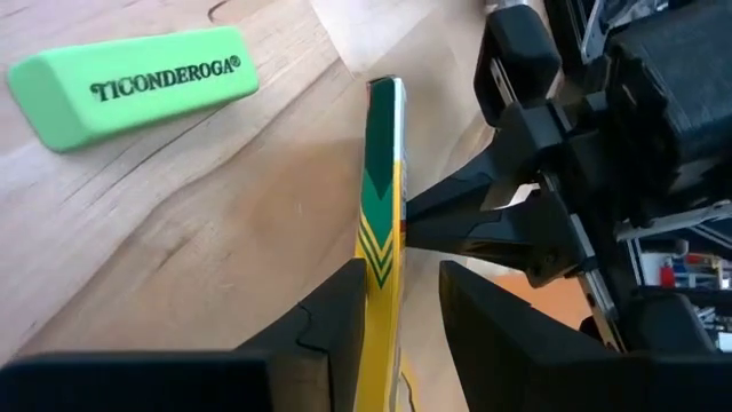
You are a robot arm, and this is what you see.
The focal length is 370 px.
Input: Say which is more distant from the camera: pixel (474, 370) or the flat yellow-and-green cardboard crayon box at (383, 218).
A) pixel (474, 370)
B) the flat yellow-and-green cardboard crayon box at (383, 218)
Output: B
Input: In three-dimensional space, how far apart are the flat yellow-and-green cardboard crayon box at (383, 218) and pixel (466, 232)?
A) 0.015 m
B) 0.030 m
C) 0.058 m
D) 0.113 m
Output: C
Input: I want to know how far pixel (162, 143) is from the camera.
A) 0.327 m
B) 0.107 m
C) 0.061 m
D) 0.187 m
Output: B
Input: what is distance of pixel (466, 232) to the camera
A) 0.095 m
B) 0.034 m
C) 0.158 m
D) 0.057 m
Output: C
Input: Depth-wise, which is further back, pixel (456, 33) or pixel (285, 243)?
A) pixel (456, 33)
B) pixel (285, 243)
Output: A
